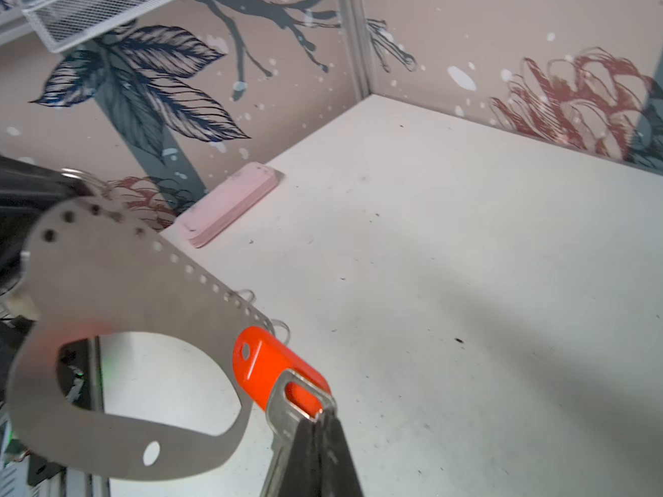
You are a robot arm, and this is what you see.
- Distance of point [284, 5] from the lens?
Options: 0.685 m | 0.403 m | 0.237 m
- 0.685 m
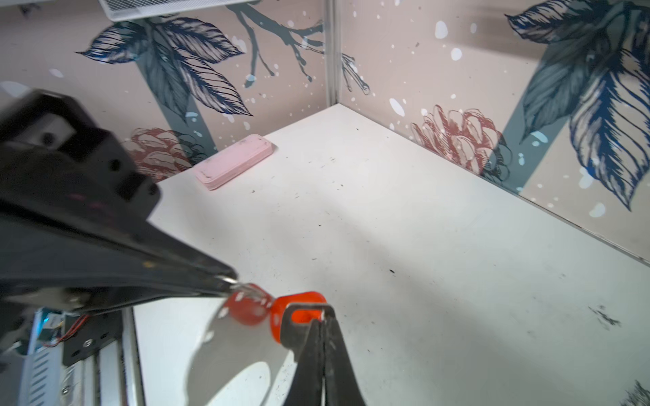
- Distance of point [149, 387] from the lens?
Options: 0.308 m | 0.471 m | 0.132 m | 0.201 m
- 0.308 m
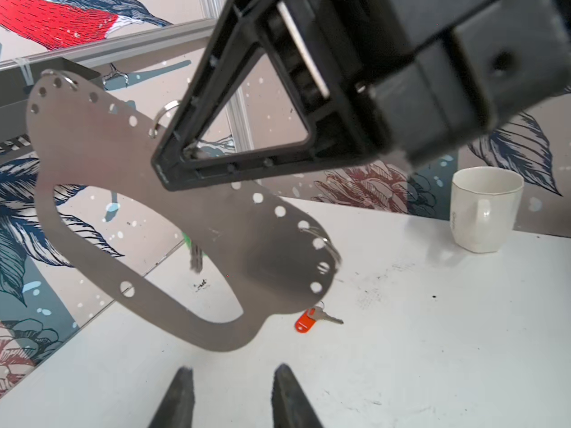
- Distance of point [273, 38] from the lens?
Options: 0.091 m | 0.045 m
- 0.091 m
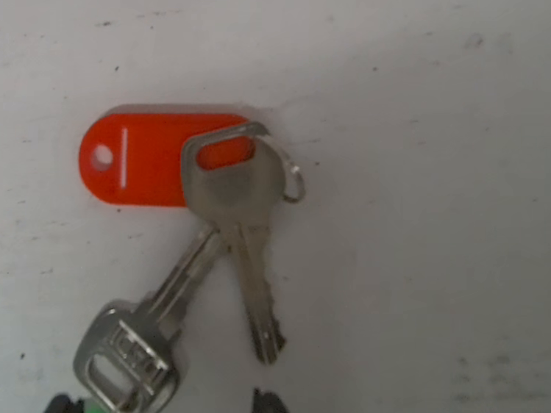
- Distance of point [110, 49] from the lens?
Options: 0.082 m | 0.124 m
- 0.124 m
